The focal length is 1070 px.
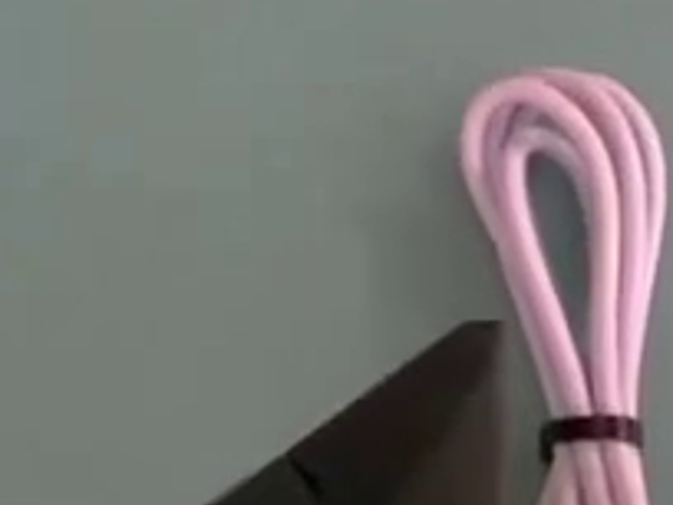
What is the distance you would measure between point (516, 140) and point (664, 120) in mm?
31

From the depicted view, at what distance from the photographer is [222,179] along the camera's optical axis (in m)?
0.183

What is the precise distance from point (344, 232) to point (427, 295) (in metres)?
0.017

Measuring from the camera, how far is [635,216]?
0.528ft

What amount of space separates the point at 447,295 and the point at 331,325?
1.8 cm

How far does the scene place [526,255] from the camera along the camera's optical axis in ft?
0.534

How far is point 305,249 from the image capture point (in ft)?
0.584

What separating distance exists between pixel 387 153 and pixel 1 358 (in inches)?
2.57

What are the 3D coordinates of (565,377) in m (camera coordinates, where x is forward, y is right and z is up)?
(0.156, 0.034, -0.019)

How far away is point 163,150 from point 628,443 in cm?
8.8

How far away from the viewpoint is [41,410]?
17.5 centimetres

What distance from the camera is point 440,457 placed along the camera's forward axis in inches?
3.06

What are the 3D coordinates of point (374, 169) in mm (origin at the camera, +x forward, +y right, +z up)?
(181, 7, 14)

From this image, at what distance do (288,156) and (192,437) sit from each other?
4.6 cm

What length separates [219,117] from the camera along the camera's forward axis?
0.610ft

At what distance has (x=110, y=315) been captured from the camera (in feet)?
0.584

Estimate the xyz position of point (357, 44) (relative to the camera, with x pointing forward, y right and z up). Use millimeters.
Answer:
(188, 4, 36)

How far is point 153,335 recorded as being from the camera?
176 millimetres
